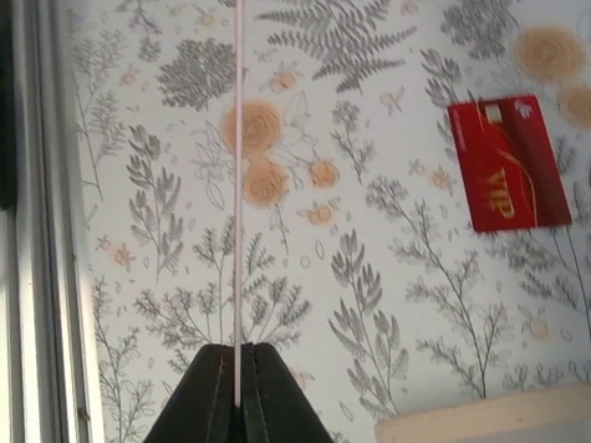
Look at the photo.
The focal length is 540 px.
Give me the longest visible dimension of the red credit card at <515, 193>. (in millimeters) 83 mm
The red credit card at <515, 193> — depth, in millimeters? 311 mm
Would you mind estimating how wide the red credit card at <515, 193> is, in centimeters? 5.4 cm
